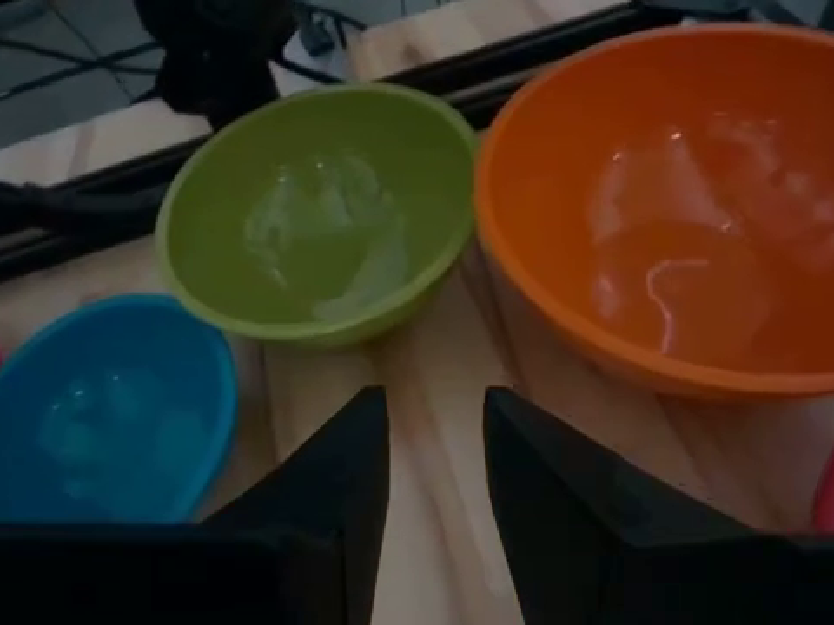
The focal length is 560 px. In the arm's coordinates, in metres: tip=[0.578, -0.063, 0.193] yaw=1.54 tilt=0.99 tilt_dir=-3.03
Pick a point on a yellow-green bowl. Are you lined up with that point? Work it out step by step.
Yellow-green bowl: at (315, 207)
Where the gripper would land if lowered vertically: (487, 587)
Gap right in the image ≈ -0.089 m
Gap up in the image ≈ 0.240 m
Image right, in the arm's axes = (cos(yaw), sin(yaw)) = (cos(1.54), sin(1.54)) = (0.031, 1.000)
Image up, in the arm's axes = (-sin(yaw), cos(yaw)) = (-1.000, 0.031)
Move = gap right × image right + gap up × image up = -0.089 × (0.031, 1.000) + 0.240 × (-1.000, 0.031) = (-0.243, -0.082) m
New position = tip + move = (0.578, -0.063) + (-0.243, -0.082) = (0.335, -0.145) m
Distance to move = √((-0.243)² + (-0.082)²) = 0.256 m
Lined up (within 0.02 m)? 0.256 ≥ 0.02, so no
